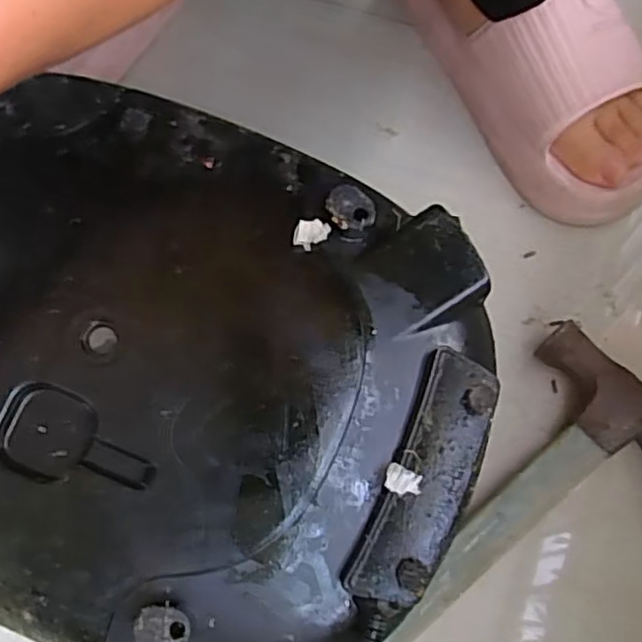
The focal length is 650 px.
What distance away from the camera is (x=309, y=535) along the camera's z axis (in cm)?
29.3

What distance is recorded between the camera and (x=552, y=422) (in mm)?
406

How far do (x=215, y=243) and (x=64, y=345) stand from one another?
0.088 meters

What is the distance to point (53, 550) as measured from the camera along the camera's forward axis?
284 mm

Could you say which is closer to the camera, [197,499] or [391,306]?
[197,499]

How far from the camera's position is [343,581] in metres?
0.289

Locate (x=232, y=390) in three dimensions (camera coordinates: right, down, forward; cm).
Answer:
(-4.2, 3.3, 30.5)

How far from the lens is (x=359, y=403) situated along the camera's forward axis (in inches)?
12.34

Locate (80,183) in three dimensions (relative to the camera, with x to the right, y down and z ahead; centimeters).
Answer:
(-12.0, -6.7, 33.3)

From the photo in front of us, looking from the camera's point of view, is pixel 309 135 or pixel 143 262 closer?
pixel 143 262

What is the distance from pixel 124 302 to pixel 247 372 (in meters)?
0.068

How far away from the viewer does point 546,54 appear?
0.445 metres

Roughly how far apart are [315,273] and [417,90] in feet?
0.873

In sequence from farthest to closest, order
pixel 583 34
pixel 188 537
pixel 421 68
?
pixel 421 68
pixel 583 34
pixel 188 537

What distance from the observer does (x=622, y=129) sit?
46.5 centimetres

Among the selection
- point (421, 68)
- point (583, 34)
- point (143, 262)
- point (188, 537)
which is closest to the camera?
point (188, 537)

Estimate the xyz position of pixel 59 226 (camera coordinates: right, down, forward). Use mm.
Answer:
(-128, -45, 325)

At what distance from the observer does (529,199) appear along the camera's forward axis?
18.96 inches

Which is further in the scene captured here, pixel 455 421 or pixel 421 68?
pixel 421 68

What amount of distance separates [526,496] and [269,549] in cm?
16.9

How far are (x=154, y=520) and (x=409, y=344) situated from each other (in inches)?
5.80

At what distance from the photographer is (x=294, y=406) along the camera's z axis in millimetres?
308

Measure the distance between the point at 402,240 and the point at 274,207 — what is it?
0.220ft
